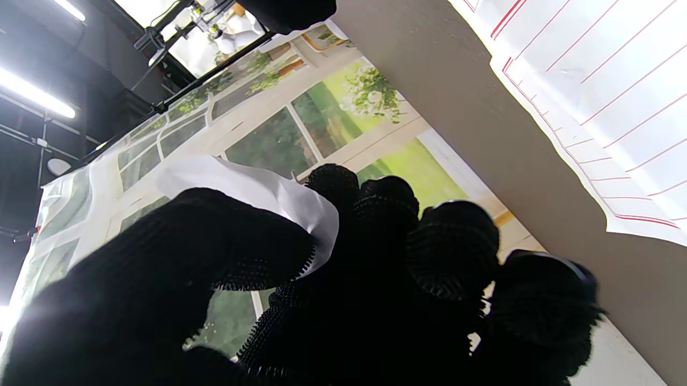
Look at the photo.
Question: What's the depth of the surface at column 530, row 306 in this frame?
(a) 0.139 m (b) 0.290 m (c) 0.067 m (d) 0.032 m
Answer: (c) 0.067 m

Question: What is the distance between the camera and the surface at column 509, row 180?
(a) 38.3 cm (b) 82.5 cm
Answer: (a) 38.3 cm

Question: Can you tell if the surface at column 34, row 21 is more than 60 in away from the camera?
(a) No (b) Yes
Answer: (b) Yes

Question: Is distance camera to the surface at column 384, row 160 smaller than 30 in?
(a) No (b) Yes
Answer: (b) Yes

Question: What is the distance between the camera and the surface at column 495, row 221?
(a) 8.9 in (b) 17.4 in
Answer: (b) 17.4 in

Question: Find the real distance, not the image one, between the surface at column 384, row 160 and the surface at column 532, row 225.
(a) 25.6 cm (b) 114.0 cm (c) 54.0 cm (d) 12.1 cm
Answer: (a) 25.6 cm

